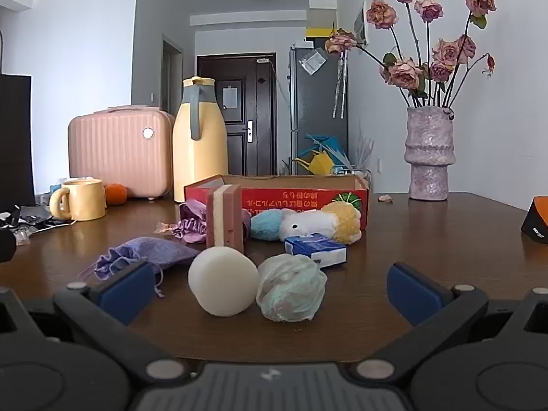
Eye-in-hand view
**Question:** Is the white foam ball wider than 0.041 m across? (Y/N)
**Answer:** Y

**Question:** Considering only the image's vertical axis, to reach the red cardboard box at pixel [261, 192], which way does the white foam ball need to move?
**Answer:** up

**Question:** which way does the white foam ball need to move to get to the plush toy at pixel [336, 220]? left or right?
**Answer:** right

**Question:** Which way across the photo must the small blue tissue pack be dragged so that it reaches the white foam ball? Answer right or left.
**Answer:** left

